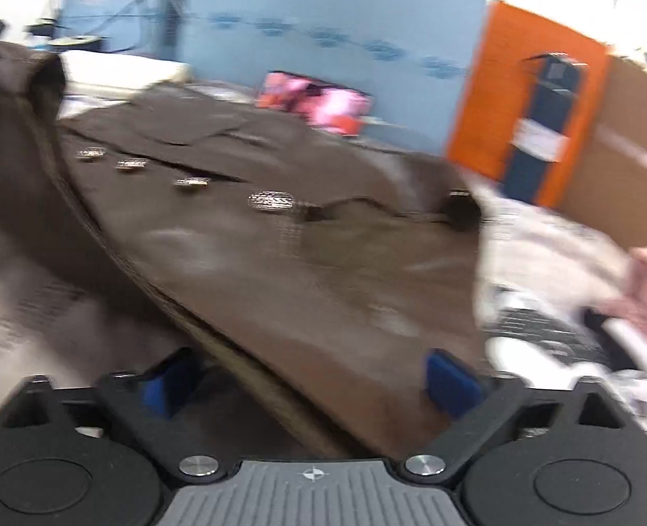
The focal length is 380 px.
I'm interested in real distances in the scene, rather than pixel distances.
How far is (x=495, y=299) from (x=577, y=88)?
35.2 centimetres

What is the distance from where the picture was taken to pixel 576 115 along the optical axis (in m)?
0.442

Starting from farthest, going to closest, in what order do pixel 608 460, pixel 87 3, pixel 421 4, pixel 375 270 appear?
pixel 87 3 > pixel 421 4 > pixel 375 270 > pixel 608 460

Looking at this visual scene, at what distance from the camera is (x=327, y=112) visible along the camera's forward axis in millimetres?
522

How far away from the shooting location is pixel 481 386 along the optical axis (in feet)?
0.311

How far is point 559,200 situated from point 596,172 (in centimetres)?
8.0

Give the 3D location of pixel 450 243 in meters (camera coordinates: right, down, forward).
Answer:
(0.100, -0.015, 0.290)

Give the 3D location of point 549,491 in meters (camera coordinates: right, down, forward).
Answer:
(0.034, 0.034, 0.042)

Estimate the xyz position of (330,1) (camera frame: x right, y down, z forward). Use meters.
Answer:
(0.012, -0.380, 0.465)

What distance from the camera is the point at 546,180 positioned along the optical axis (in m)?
0.471

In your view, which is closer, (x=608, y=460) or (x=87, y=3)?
(x=608, y=460)

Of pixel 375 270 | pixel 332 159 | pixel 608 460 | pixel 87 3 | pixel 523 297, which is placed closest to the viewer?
pixel 608 460

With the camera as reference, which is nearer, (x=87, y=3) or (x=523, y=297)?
(x=523, y=297)

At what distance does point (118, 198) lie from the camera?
24.0 cm

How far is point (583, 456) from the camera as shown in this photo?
0.048 m

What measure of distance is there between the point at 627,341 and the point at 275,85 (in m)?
0.545

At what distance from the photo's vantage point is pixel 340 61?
0.509 meters

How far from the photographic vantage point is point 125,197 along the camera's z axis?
0.244 metres

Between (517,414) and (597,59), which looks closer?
(517,414)

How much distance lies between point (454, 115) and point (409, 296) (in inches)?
15.70

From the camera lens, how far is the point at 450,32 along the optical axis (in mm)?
455

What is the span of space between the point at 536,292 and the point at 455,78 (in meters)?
0.351

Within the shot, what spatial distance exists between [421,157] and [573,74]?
0.264 metres
